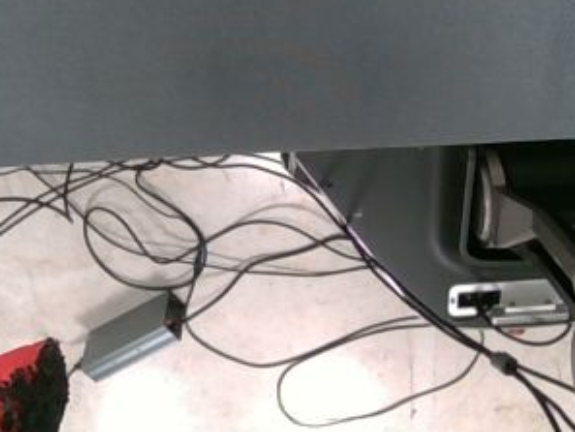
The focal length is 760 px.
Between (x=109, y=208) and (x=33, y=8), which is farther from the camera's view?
(x=109, y=208)

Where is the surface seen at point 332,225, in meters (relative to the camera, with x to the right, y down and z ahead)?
(0.080, 0.017, 1.363)

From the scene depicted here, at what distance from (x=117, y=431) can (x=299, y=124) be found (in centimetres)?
158.6

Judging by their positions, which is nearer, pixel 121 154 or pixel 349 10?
pixel 349 10

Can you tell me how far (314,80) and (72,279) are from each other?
50.42 inches

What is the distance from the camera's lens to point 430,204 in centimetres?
94.7

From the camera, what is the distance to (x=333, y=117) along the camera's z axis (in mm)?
241

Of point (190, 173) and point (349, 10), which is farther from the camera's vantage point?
point (190, 173)

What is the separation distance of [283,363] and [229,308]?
0.602 feet

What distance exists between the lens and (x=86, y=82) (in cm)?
23.1

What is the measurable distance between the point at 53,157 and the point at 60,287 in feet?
4.129

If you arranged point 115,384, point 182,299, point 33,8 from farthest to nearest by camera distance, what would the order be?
point 115,384 → point 182,299 → point 33,8

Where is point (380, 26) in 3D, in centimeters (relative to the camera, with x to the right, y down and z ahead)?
(2.8, -5.7, 22.3)

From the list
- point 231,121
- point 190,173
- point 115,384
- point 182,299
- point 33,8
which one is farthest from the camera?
point 115,384

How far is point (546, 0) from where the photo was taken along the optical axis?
22.0 cm

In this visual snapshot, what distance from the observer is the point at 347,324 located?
1510 millimetres

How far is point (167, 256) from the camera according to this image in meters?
1.406

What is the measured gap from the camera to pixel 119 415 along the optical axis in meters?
1.667

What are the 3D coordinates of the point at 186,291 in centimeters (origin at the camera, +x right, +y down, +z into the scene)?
(-19.3, 14.4, 145.0)

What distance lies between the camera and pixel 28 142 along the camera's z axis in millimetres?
243

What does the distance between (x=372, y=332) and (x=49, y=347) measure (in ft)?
4.792

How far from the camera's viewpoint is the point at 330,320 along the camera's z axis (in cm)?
150.6

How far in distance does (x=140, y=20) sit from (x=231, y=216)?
44.67 inches
